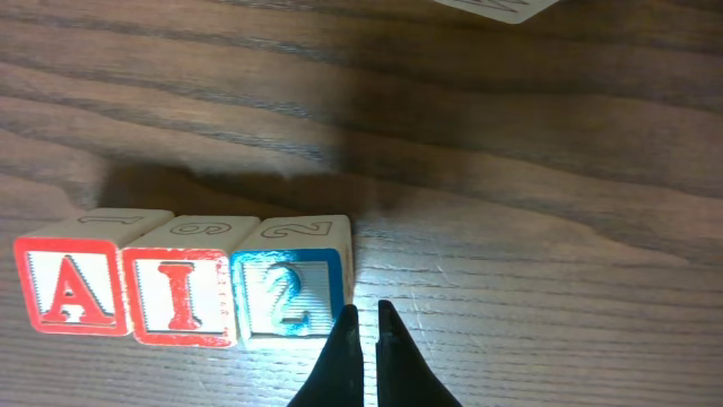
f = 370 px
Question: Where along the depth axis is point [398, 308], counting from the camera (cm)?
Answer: 13.0

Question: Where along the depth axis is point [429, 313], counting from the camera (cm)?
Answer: 13.0

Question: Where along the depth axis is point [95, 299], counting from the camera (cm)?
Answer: 10.1

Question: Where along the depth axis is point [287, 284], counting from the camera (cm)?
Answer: 9.7

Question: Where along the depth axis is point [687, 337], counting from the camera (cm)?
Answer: 12.7

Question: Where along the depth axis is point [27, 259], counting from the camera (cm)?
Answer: 9.9

